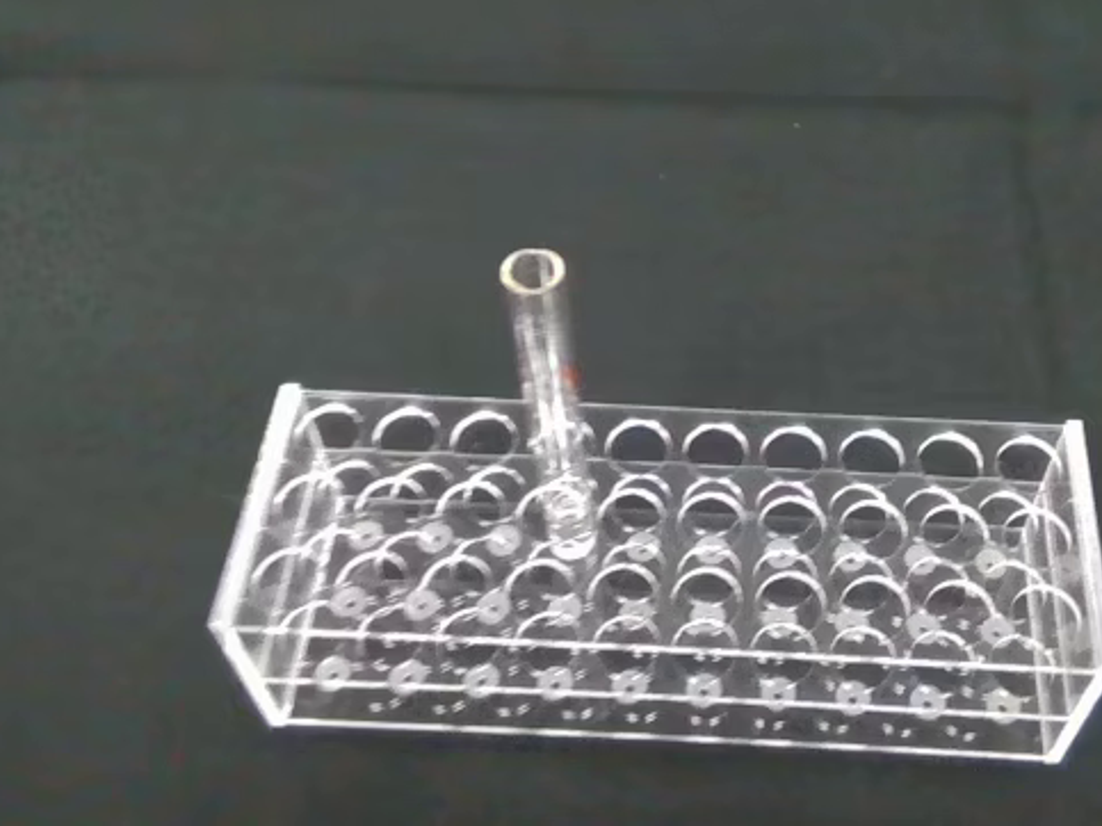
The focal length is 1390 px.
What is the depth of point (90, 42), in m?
0.65
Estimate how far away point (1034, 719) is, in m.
0.44
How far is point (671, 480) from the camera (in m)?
0.43
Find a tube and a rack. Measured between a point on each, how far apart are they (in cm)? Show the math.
Tube: at (535, 393), depth: about 40.1 cm
Rack: at (662, 587), depth: about 45.8 cm
Gap in the image plane: about 7.7 cm
Depth gap = 45.8 - 40.1 = 5.7 cm
Distance = sqrt(gap in the image plane^2 + depth gap^2) = sqrt(7.7^2 + 5.7^2) = 9.6 cm
